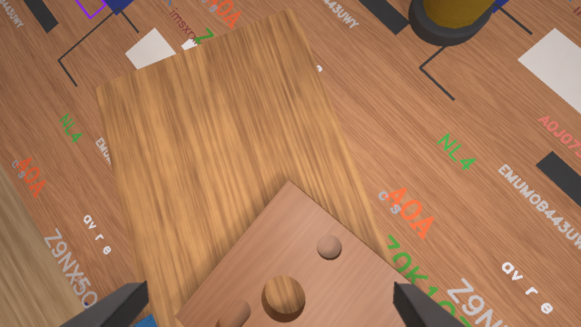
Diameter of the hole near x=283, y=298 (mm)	50
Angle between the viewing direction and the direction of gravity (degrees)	10
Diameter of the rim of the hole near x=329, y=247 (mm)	28
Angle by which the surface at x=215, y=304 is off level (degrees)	0
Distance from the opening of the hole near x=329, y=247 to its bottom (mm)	10
